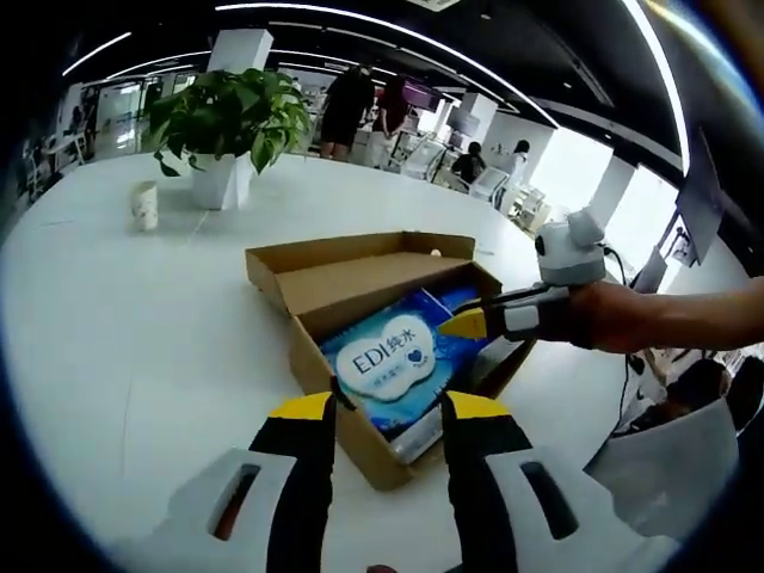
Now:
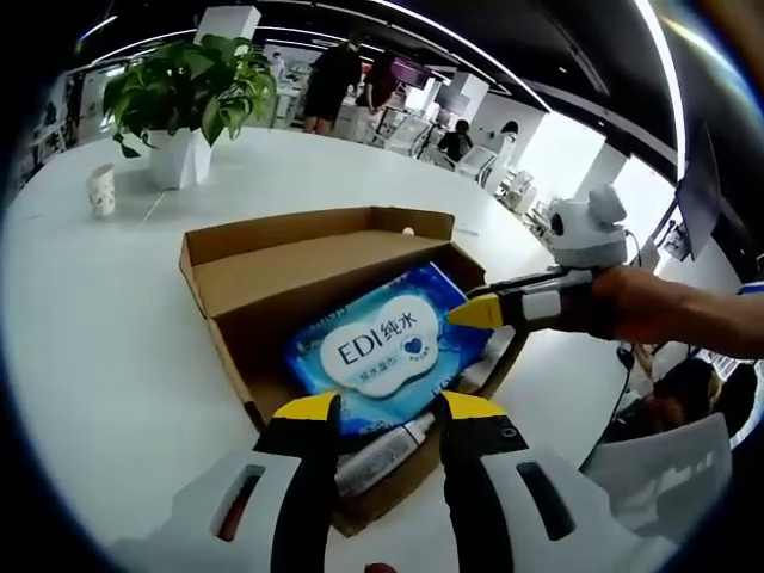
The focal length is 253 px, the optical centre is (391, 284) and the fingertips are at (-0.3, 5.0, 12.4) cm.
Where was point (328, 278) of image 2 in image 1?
[372, 292]
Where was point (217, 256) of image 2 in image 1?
[290, 268]
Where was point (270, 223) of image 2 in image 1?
[322, 245]
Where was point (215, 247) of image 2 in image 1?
[285, 261]
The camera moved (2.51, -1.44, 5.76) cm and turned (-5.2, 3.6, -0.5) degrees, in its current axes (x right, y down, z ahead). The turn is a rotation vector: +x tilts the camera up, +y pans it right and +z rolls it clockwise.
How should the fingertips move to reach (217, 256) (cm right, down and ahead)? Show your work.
In image 1: (290, 268)
Lens distortion: too large to triangulate
Depth by eye ≈ 24.0 cm
Right of the camera ≈ -20.0 cm
Down from the camera ≈ -3.3 cm
From the fingertips = (right, down, depth) - fingertips = (-20.0, -3.3, 24.0) - (-0.3, 5.0, 12.4) = (-19.7, -8.3, 11.6) cm
Between the fingers? no
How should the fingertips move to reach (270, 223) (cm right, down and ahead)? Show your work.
In image 1: (322, 245)
Lens distortion: too large to triangulate
Depth by eye ≈ 28.2 cm
Right of the camera ≈ -15.1 cm
Down from the camera ≈ -7.5 cm
From the fingertips = (right, down, depth) - fingertips = (-15.1, -7.5, 28.2) - (-0.3, 5.0, 12.4) = (-14.8, -12.5, 15.8) cm
Between the fingers? no
